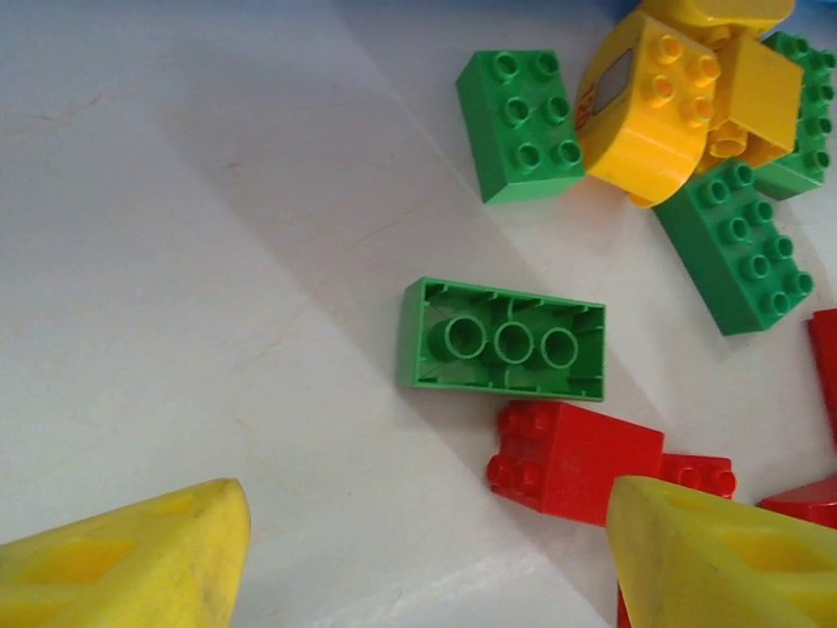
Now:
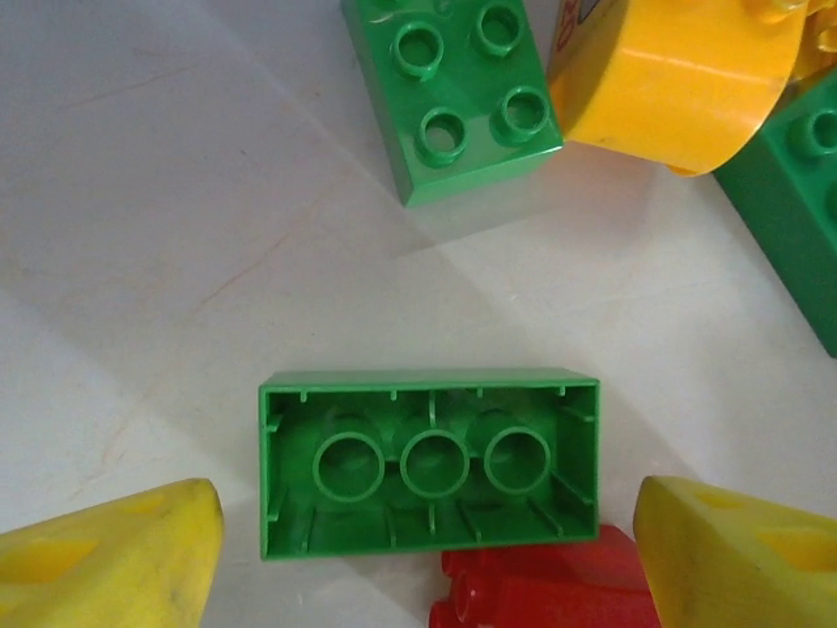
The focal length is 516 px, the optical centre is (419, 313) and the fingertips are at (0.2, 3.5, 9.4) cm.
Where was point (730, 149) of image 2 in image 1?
[670, 192]
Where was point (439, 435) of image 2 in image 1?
[516, 325]
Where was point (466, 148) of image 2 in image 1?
[539, 166]
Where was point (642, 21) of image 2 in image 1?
[634, 117]
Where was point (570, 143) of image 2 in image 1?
[589, 176]
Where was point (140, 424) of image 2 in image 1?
[308, 314]
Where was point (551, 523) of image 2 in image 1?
[577, 389]
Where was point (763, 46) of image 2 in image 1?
[688, 139]
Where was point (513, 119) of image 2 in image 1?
[564, 155]
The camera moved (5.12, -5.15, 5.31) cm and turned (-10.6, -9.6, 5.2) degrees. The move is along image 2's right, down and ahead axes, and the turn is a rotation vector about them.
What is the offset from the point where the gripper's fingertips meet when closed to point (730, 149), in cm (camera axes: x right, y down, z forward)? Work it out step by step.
In image 1: (670, 192)
Lens distortion: small
With the camera's turn undone = (670, 192) rotated by (10.6, 9.6, -5.2) degrees = (792, 34)
Shift in y = 34 - 149 = -115 px
Pixels from centre = 34 - 313 = -279 px
Depth = (focal length × move down - pixels from centre × move ahead) / shift = (516 × (-5.15) - (-279) × 5.31) / (-115) = (-2657.4 - (-1481.49)) / (-115) = -1175.91 / (-115) = 10.2 cm
Right of the camera = (x - centre x) × depth / focal length = (730 - 419) × 10.2 / 516 = 6.1 cm
Down from the camera = (y - centre y) × depth / focal length = (149 - 313) × 10.2 / 516 = -3.2 cm
Offset = (right, down, depth) - fingertips = (6.1, -3.2, 10.2) - (0.2, 3.5, 9.4) = (5.9, -6.7, 0.8) cm
Would the fingertips close on that exact spot? no
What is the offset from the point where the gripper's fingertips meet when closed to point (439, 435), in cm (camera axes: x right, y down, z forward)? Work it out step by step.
In image 1: (516, 325)
Lens distortion: small
With the camera's turn undone = (516, 325) rotated by (10.6, 9.6, -5.2) degrees = (608, 213)
Shift in y = 213 - 435 = -222 px
Pixels from centre = 213 - 313 = -100 px
Depth = (focal length × move down - pixels from centre × move ahead) / shift = (516 × (-5.15) - (-100) × 5.31) / (-222) = (-2657.4 - (-531)) / (-222) = -2126.4 / (-222) = 9.6 cm
Right of the camera = (x - centre x) × depth / focal length = (439 - 419) × 9.6 / 516 = 0.4 cm
Down from the camera = (y - centre y) × depth / focal length = (435 - 313) × 9.6 / 516 = 2.3 cm
Offset = (right, down, depth) - fingertips = (0.4, 2.3, 9.6) - (0.2, 3.5, 9.4) = (0.2, -1.2, 0.2) cm
Would the fingertips close on that exact spot? maybe
